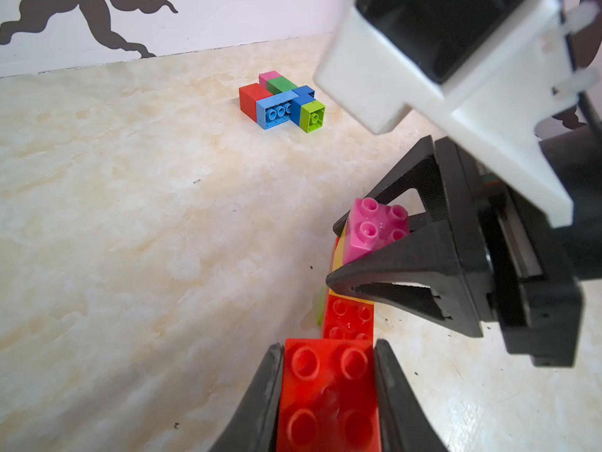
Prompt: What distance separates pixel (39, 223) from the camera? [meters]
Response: Approx. 0.246 m

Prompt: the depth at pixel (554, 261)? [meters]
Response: Approx. 0.069 m

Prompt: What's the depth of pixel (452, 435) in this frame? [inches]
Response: Approx. 7.0 in

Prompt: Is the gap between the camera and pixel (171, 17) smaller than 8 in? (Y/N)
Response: N

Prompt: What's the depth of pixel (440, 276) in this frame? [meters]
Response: Approx. 0.089 m

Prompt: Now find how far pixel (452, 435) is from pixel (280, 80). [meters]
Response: Approx. 0.436 m

